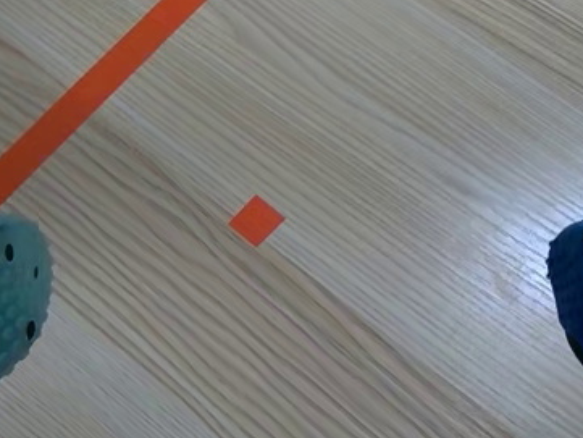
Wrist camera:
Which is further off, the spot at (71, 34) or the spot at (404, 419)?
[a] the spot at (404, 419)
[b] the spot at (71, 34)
[b]
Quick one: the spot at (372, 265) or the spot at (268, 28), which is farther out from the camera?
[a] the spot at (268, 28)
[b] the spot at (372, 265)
[a]
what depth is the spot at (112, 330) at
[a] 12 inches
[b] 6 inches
[a]
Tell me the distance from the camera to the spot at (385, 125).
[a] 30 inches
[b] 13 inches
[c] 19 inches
[b]
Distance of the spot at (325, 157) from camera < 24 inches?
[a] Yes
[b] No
[a]
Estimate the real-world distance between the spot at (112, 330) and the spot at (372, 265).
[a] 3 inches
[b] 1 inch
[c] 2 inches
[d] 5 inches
[d]
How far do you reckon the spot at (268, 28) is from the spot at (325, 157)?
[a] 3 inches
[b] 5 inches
[a]
